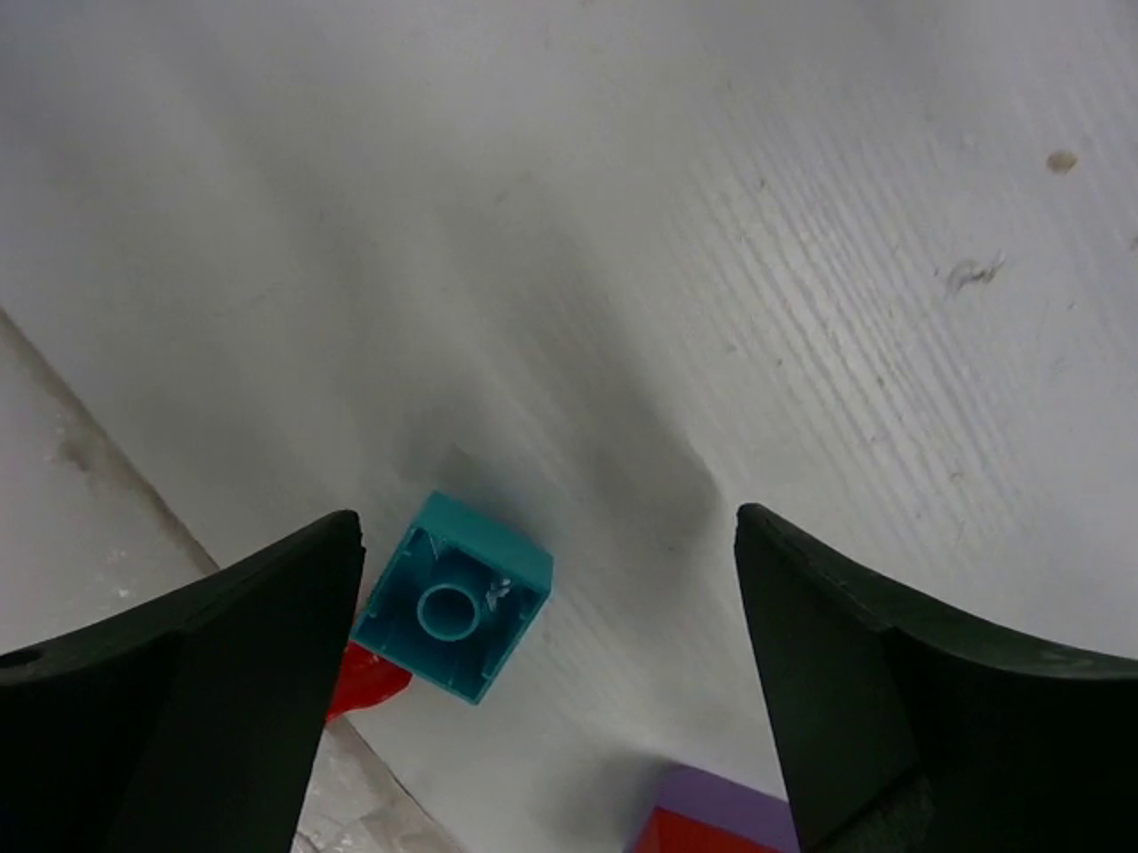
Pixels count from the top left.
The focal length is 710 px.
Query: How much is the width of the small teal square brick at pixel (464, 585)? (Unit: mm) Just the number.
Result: 32
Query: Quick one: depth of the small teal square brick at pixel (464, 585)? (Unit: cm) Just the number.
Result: 14.7
